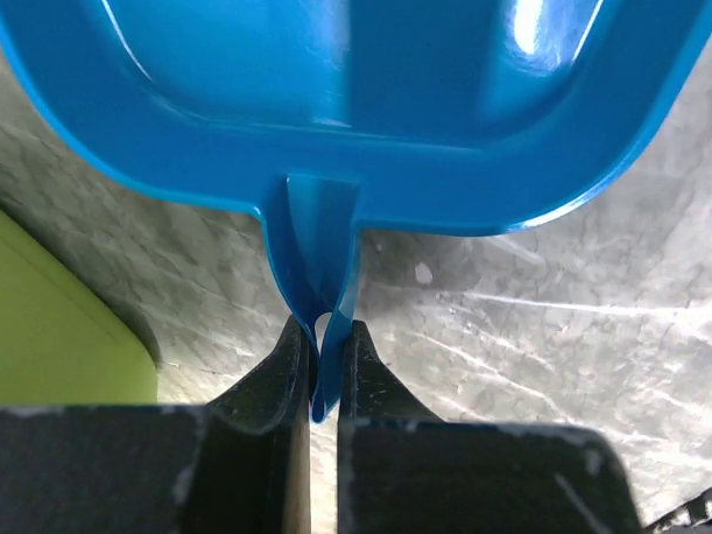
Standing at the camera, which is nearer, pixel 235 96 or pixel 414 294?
pixel 235 96

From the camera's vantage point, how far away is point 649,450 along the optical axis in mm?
177

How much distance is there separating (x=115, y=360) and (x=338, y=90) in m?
0.13

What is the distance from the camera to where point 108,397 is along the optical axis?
163mm

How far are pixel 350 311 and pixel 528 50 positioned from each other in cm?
7.4

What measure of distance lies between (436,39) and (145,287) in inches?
5.28

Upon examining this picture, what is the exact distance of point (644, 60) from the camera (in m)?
0.07

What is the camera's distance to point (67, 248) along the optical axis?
0.16 m

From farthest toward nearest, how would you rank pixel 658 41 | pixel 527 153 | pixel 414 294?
1. pixel 414 294
2. pixel 527 153
3. pixel 658 41

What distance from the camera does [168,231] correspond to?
145 millimetres

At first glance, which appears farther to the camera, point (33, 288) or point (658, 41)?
point (33, 288)

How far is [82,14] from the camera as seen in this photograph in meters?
0.10

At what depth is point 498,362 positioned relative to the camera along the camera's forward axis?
0.516 feet

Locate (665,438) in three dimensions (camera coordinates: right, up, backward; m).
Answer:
(0.117, -0.065, -0.169)

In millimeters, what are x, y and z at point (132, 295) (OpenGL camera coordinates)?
(-87, -11, -175)

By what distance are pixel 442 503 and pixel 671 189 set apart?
10.2 centimetres

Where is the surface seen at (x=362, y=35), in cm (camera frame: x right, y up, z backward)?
(0.1, 4.8, -9.5)

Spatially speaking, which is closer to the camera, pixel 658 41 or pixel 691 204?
pixel 658 41

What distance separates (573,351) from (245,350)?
123 millimetres

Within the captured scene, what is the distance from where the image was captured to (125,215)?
144 mm

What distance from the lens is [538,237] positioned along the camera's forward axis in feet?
0.39

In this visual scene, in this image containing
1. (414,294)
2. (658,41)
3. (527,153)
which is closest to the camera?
(658,41)

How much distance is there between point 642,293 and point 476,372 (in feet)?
0.20
